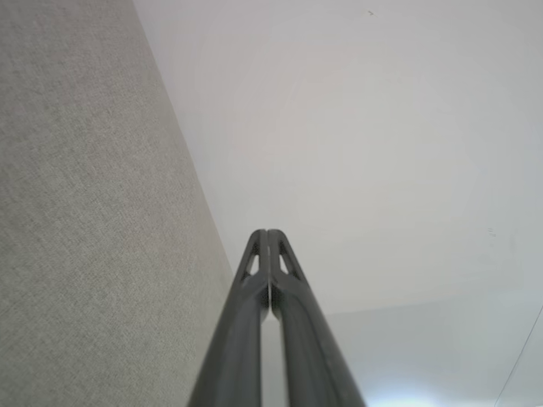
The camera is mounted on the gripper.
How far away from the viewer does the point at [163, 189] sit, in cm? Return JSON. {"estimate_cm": 30.9}
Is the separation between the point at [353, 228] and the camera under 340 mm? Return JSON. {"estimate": false}
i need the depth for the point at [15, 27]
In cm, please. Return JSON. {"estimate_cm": 16.4}
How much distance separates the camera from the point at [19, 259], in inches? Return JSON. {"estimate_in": 5.9}
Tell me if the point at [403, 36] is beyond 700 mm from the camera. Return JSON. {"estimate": false}
